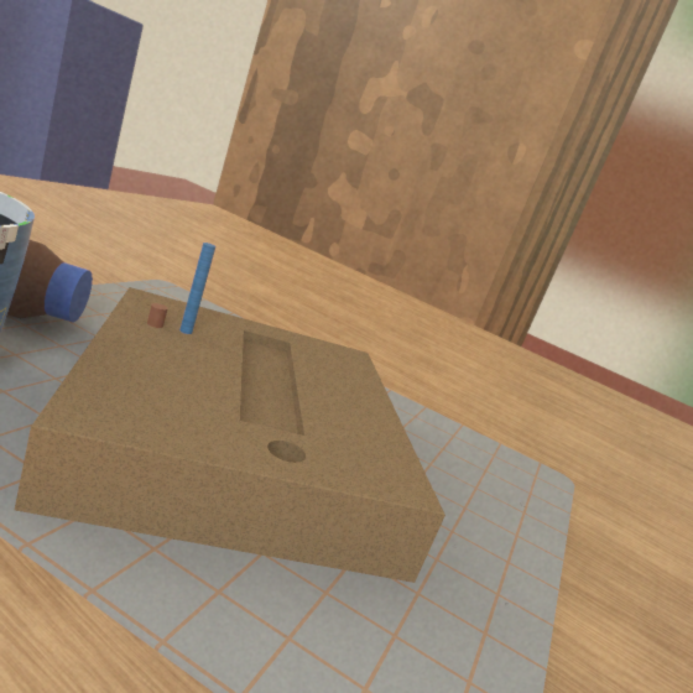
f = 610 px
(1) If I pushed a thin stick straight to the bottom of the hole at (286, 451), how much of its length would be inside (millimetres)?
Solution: 6mm
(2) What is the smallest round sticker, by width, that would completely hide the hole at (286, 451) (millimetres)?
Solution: 15mm
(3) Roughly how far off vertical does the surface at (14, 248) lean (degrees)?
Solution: 3°
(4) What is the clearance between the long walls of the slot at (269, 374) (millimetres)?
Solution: 27mm
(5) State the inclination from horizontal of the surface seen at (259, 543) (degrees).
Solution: 90°
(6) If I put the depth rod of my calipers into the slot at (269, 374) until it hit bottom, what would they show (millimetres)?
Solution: 6mm
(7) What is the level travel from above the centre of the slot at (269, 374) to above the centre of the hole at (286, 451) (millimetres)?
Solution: 69mm
